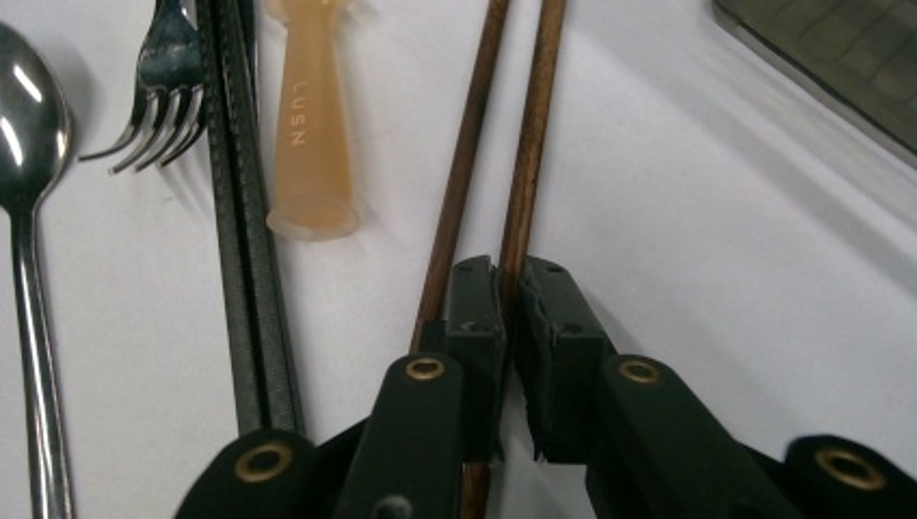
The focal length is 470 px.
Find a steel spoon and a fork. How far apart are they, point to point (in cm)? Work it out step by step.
Steel spoon: pixel (33, 107), depth ≈ 12.4 cm
Fork: pixel (167, 113), depth ≈ 13.1 cm
Offset in the image plane ≈ 3.1 cm
Depth offset = 13.1 − 12.4 = 0.7 cm
Straight-line distance = √(offset in the image plane² + depth offset²) = √(3.1² + 0.7²) = 3.2 cm
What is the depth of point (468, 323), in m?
0.071
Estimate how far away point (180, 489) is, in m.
0.101
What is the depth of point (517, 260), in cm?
10.7
